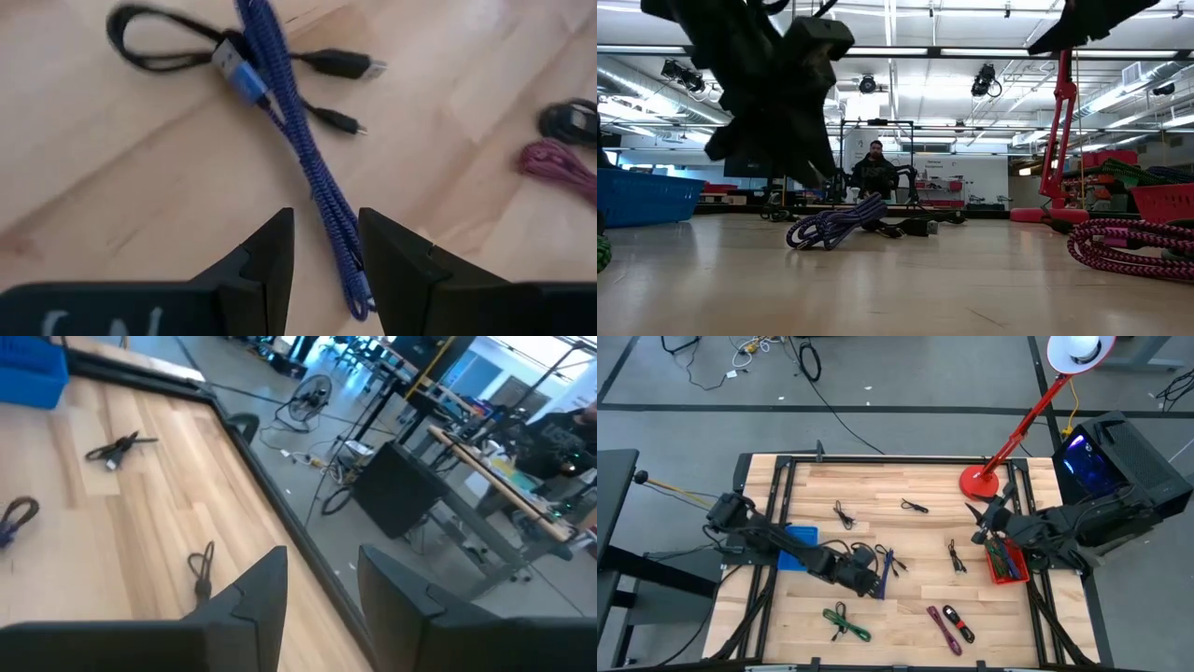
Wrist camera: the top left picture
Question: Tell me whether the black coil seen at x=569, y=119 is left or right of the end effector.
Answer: Right!

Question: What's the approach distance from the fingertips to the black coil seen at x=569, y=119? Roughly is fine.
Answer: 6 inches from the fingertips.

